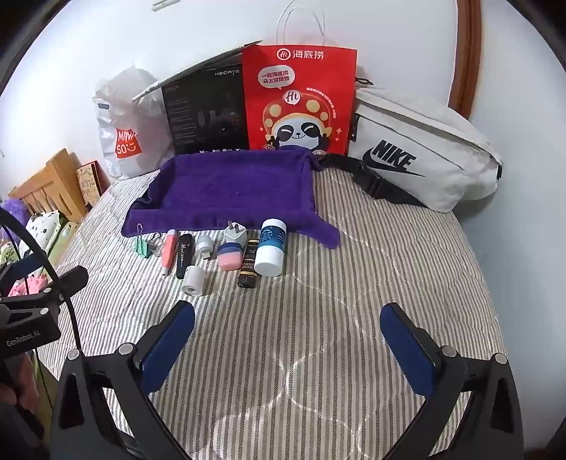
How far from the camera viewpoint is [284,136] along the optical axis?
1.456 feet

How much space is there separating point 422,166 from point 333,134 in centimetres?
20.6

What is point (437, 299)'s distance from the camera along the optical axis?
0.825 ft

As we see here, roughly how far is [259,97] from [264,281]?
37.2cm

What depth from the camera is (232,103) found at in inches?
15.97

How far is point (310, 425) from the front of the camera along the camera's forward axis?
0.530 feet

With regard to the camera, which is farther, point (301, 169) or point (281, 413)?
point (301, 169)

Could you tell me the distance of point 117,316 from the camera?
23.2 centimetres

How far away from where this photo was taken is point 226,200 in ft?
1.265

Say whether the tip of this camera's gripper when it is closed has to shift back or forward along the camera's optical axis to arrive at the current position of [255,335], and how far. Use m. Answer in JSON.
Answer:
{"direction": "forward", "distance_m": 0.102}

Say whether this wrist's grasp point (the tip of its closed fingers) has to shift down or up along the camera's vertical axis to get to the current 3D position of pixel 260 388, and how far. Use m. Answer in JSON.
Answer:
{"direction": "down", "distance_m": 0.121}

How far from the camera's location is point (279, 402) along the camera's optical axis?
7.11 inches

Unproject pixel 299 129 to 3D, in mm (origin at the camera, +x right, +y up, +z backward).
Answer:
(26, 242, -429)

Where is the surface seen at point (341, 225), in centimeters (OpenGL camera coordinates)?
(8.9, 2.5, -34.9)

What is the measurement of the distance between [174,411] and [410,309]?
0.317 meters

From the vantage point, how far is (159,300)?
25.5 centimetres

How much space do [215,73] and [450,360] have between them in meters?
0.544

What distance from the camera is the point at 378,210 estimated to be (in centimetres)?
37.6

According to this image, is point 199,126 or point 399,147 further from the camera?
point 199,126

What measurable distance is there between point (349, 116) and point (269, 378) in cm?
48.4

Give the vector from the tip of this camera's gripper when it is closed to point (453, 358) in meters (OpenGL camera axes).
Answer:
(0.058, -0.006, 0.077)

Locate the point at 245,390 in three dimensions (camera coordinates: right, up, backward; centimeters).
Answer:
(-4.5, -16.0, -18.8)

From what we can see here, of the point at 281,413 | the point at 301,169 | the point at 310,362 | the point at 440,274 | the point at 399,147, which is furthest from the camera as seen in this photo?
the point at 301,169

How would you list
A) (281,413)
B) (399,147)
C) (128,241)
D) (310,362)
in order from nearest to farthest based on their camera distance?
(281,413) < (310,362) < (128,241) < (399,147)

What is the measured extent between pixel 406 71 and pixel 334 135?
29.4 centimetres

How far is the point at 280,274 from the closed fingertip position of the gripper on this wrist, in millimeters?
160

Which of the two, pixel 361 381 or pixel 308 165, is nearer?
pixel 361 381
